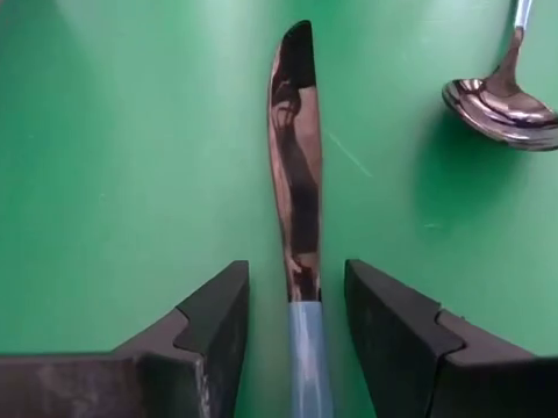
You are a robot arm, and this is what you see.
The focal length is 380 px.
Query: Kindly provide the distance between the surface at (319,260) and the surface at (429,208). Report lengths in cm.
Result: about 3.9cm
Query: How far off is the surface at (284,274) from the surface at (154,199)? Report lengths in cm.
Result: about 4.7cm
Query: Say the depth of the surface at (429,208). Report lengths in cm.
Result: about 11.4cm
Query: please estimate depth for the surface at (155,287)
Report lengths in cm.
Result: about 10.1cm
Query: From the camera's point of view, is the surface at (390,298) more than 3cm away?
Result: yes
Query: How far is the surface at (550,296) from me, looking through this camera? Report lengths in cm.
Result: about 10.0cm
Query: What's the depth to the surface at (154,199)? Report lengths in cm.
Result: about 11.5cm
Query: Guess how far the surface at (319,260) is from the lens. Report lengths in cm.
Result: about 10.3cm
